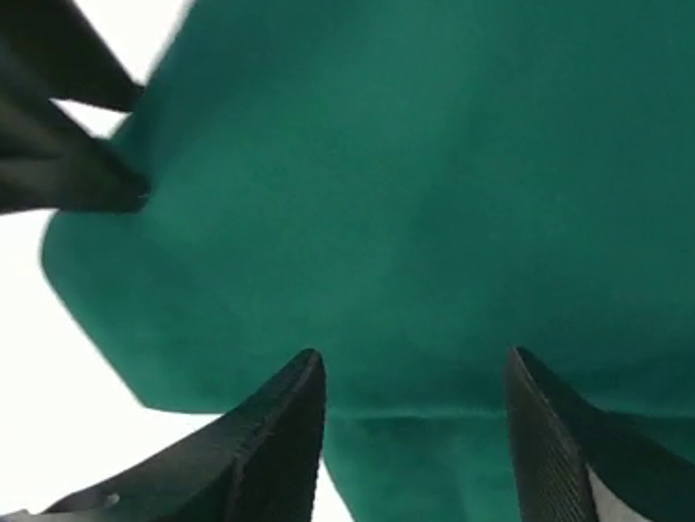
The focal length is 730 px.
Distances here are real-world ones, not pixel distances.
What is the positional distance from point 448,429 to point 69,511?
0.141m

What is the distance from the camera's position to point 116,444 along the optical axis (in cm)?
34.1

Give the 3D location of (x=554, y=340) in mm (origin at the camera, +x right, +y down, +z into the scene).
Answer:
(55, 21, 186)

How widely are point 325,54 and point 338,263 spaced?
6.2cm

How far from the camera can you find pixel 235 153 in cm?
23.1

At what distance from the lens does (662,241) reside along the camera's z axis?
16.9cm

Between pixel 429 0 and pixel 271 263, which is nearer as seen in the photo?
pixel 429 0

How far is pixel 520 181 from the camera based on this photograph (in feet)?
0.614

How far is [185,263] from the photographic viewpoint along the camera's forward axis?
23.9cm

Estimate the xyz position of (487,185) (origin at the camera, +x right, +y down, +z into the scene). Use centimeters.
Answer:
(3.8, -2.0, 19.2)

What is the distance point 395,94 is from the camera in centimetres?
20.6

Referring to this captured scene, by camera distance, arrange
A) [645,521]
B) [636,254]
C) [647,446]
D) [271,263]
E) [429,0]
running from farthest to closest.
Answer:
[271,263], [429,0], [636,254], [647,446], [645,521]

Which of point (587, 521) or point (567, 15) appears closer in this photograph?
point (587, 521)

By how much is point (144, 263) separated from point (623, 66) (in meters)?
0.159

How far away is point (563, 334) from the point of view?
18.5 centimetres

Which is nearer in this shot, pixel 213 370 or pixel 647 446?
pixel 647 446

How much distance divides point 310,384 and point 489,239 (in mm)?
80

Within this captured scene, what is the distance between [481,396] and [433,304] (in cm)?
2.9

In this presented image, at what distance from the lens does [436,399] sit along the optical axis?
0.662 ft

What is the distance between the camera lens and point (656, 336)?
0.564 feet

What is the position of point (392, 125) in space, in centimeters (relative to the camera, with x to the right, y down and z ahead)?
(1.3, -3.9, 20.7)

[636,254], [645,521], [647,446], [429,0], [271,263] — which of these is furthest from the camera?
[271,263]

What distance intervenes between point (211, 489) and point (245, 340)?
150mm
